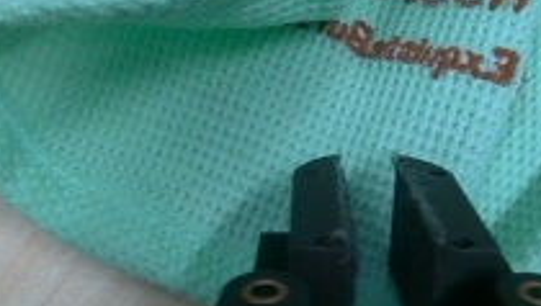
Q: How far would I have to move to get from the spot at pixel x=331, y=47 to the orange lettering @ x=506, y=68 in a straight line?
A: The distance is about 1.3 inches.
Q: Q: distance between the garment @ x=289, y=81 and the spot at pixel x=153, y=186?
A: Looks like 1.2 inches.
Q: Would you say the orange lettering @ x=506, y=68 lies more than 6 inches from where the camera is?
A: No.
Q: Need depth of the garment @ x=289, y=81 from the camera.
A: About 4.0 inches from the camera.
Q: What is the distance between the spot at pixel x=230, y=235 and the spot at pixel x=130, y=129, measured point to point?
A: Best guess: 1.0 inches.
